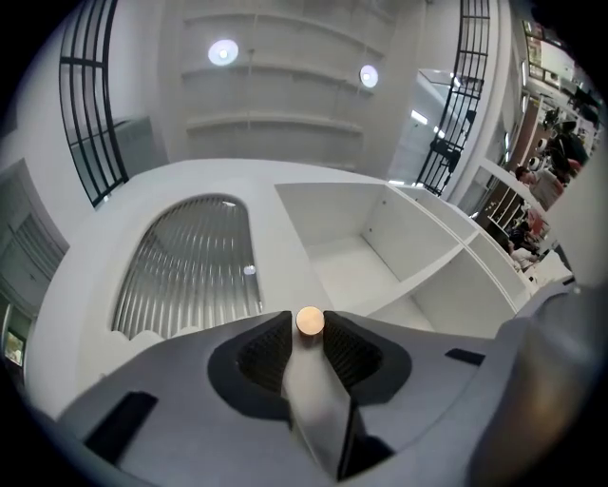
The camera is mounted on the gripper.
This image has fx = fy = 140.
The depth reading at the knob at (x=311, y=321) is 0.097 m.
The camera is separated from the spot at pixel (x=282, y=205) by 0.229 m.
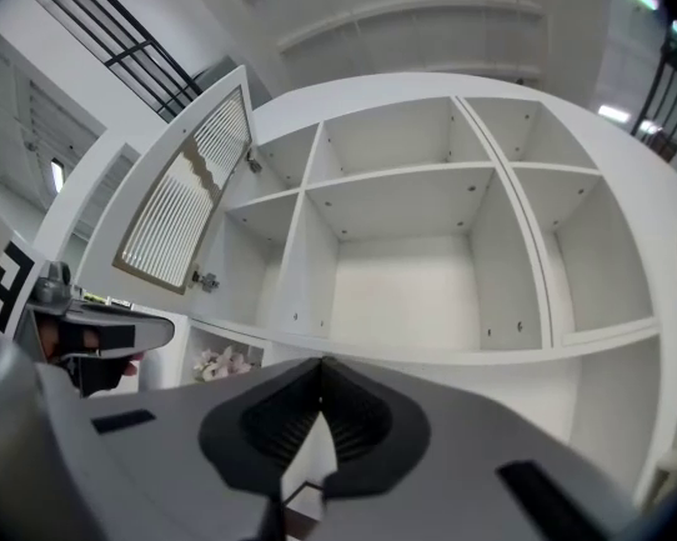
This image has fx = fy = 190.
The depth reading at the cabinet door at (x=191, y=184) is 0.318 m.
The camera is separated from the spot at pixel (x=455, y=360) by 0.198 m.
